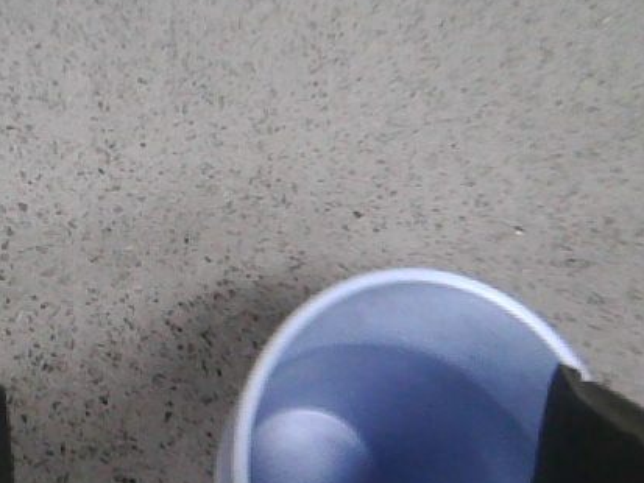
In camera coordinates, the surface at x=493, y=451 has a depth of 19 centimeters.
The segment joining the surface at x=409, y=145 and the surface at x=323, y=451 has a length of 12 centimeters.
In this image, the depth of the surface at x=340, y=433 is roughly 25 centimeters.
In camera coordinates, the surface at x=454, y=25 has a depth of 32 centimeters.
